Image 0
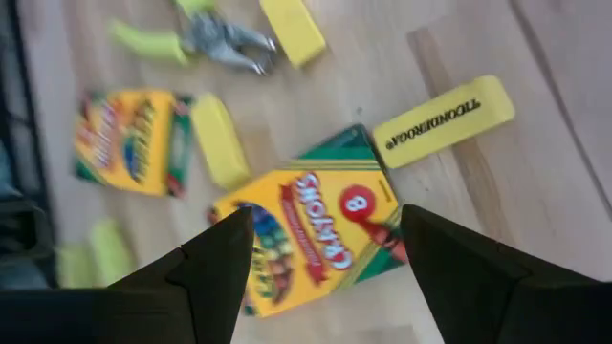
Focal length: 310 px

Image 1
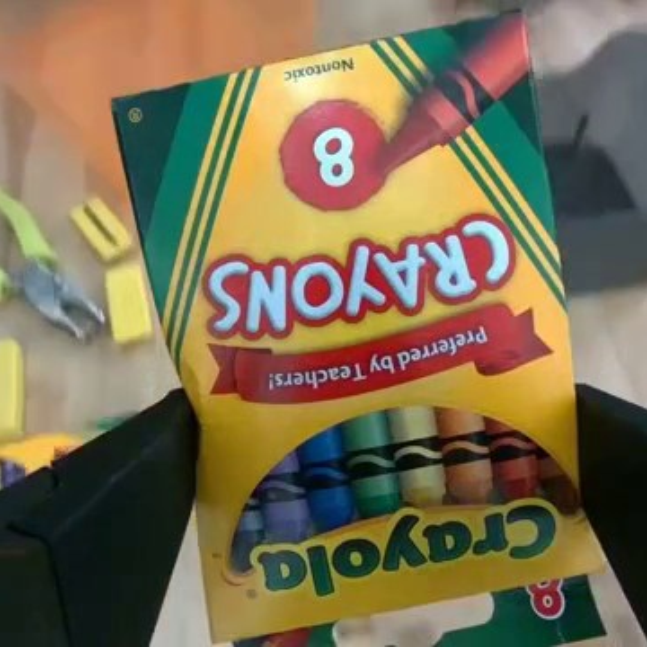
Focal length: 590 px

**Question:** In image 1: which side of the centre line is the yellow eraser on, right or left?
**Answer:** left

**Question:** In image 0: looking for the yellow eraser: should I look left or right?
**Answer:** right

